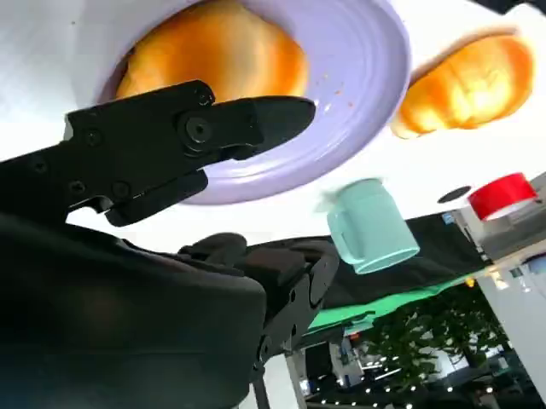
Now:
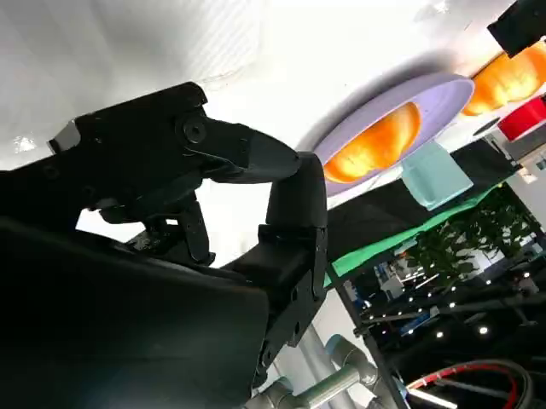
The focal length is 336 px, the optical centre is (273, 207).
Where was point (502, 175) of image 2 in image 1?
[470, 267]
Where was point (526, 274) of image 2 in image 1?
[489, 389]
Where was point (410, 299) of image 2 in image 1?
[367, 390]
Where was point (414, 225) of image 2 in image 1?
[361, 302]
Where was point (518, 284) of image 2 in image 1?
[479, 398]
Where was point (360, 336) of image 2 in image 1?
out of view
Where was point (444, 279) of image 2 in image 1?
[404, 375]
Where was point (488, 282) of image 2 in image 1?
[449, 389]
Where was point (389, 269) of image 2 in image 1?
[351, 352]
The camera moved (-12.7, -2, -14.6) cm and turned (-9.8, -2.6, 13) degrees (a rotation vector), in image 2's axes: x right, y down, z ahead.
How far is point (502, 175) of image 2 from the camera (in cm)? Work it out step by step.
In image 1: (470, 267)
Lens distortion: small
With the camera's turn undone = (470, 267) rotated by (9.8, 2.6, -13) degrees = (492, 162)
Shift in y = 162 - 175 = -13 px
Pixels from centre = 162 - 207 = -45 px
Depth = (focal length · move down - pixels from centre · move ahead) / shift = (336 · (-2) - (-45) · (-14.6)) / (-13) = (-672 - 657) / (-13) = -1329 / (-13) = 102.2 cm
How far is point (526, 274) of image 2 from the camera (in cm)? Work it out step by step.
In image 1: (489, 389)
Lens distortion: small
With the camera's turn undone = (489, 389) rotated by (9.8, 2.6, -13) degrees = (525, 274)
Shift in x = 525 - 526 = -1 px, too small to triangulate
Estimated depth ≈ 445.1 cm
